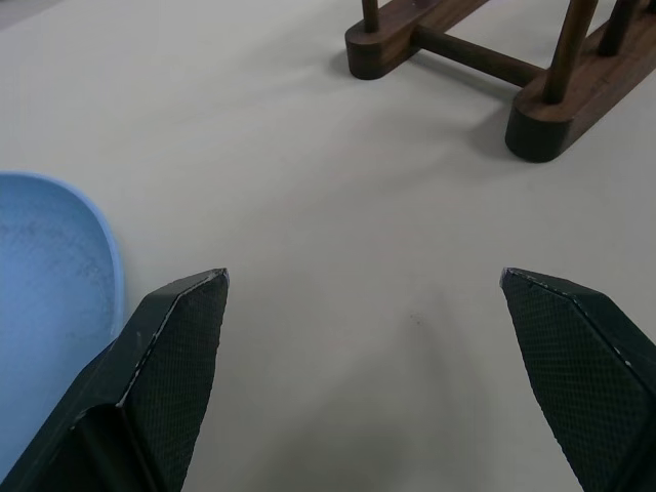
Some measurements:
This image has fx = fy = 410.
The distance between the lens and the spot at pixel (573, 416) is 74mm.
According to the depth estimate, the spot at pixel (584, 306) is 72mm from the camera.
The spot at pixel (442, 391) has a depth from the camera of 116mm.
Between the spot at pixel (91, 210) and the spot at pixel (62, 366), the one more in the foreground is the spot at pixel (62, 366).
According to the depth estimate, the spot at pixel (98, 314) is 147mm from the camera.
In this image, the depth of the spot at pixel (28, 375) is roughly 140mm.
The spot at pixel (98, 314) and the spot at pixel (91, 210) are 45mm apart.
